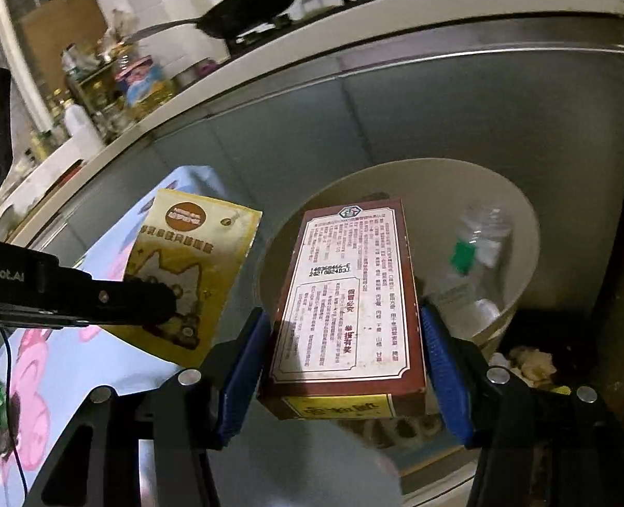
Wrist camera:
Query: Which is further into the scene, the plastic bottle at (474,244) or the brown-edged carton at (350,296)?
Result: The plastic bottle is deeper.
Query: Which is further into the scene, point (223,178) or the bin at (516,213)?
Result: Point (223,178) is deeper.
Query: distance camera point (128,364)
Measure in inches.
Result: That's 8.1 in.
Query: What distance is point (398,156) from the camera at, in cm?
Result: 41.5 cm from the camera.
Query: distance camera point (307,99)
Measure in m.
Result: 0.436 m or so.
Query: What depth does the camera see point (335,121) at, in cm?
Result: Somewhere near 43.7 cm.
